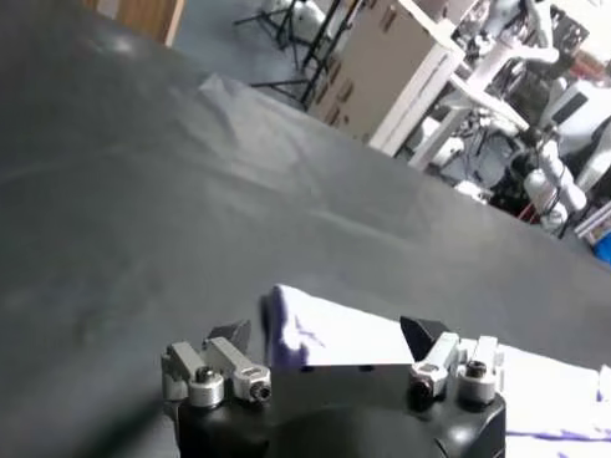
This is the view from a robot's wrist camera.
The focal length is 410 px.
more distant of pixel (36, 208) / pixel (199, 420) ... pixel (36, 208)
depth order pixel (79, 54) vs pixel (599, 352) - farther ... pixel (599, 352)
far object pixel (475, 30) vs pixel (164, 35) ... pixel (475, 30)
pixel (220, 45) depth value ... 2.688 meters
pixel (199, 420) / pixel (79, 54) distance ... 0.388 meters
